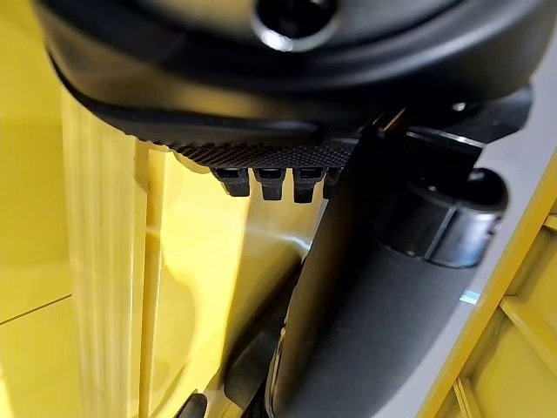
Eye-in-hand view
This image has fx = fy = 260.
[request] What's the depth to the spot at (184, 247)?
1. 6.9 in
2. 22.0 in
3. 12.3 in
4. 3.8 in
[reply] 1
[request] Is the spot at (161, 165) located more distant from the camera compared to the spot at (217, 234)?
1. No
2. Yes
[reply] 1
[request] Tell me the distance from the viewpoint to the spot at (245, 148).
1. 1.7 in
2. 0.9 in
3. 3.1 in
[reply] 3
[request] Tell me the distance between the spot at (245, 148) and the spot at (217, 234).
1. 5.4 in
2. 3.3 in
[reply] 1
